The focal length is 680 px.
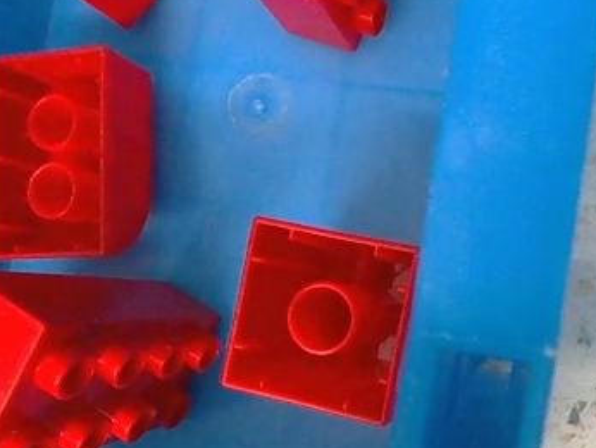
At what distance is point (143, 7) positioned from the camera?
179mm

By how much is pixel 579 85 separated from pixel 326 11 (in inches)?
3.74

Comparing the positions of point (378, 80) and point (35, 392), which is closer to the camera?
point (35, 392)

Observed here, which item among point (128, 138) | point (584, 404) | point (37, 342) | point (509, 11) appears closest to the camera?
point (509, 11)

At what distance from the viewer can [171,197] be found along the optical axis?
173 mm

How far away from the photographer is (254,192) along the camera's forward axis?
166 millimetres

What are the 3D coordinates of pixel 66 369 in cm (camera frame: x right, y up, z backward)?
(-3.7, -2.4, -11.4)

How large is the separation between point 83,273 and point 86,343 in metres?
0.059

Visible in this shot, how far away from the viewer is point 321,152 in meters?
0.162

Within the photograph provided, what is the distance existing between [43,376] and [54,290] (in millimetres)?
19

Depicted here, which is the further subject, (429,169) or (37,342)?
(429,169)

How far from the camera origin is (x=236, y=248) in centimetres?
16.6

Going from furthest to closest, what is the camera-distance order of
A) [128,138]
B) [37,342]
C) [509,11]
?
[128,138]
[37,342]
[509,11]

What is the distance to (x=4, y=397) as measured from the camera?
11.2cm

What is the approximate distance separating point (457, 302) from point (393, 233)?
0.100 metres

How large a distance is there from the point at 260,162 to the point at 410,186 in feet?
0.122

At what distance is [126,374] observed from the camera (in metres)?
0.127

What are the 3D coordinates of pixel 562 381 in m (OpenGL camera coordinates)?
(0.060, -0.036, -0.146)

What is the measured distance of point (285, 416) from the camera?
157mm

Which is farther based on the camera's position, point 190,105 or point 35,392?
point 190,105

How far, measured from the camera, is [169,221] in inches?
6.78

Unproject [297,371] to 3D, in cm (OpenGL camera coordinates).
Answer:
(0.0, -2.7, -12.3)

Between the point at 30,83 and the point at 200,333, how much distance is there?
0.069 m
